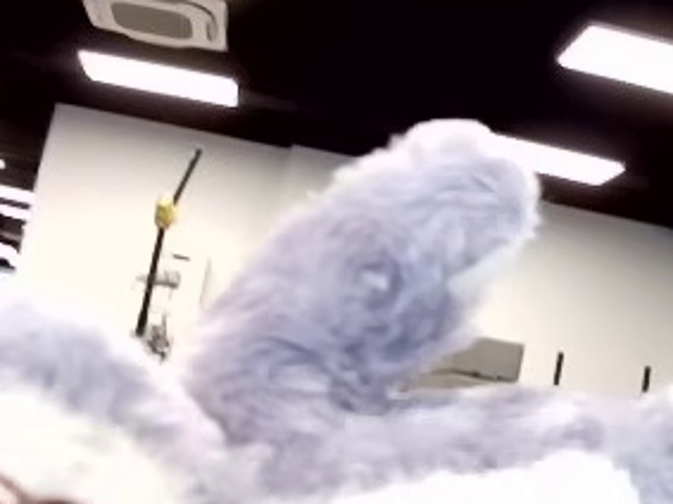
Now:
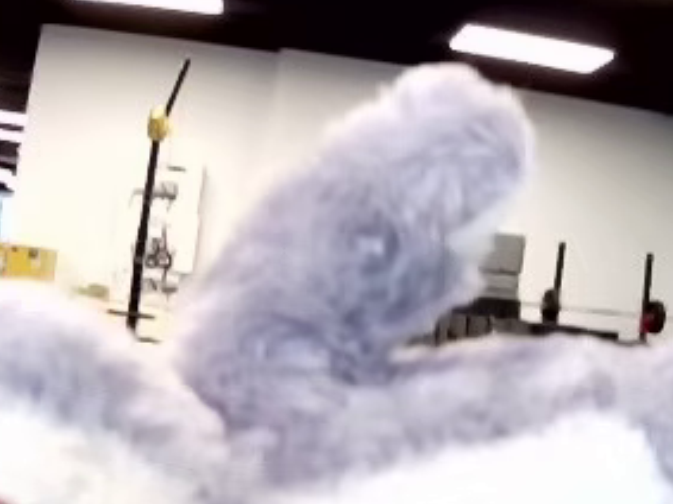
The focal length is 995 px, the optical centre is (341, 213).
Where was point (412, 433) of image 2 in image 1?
[405, 459]
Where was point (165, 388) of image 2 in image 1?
[170, 394]
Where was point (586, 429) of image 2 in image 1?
[572, 465]
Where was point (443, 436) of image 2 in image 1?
[434, 463]
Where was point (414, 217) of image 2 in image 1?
[418, 256]
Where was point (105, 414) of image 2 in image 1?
[112, 409]
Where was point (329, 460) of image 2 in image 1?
[323, 476]
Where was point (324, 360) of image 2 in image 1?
[324, 385]
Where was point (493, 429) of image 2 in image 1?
[483, 461]
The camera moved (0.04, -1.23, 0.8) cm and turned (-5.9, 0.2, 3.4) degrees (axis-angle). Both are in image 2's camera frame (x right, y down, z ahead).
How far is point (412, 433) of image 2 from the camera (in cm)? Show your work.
Same point in image 1: (405, 459)
Lens distortion: small
Without the rotation = (405, 459) rotated by (5.9, -0.2, -3.4) degrees = (411, 349)
Disparity in y = 349 - 433 = -84 px
Pixels from centre = 349 - 213 = 136 px
Depth = (focal length * move down - pixels from centre * move ahead) / disparity = (995 * (-1.23) - 136 * 0.8) / (-84) = (-1223.85 - 108.8) / (-84) = -1332.65 / (-84) = 15.9 cm
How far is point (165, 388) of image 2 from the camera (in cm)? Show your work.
Same point in image 1: (170, 394)
Lens distortion: small
Without the rotation = (170, 394) rotated by (5.9, -0.2, -3.4) degrees = (177, 300)
Disparity in y = 300 - 388 = -88 px
Pixels from centre = 300 - 213 = 87 px
Depth = (focal length * move down - pixels from centre * move ahead) / disparity = (995 * (-1.23) - 87 * 0.8) / (-88) = (-1223.85 - 69.6) / (-88) = -1293.45 / (-88) = 14.7 cm
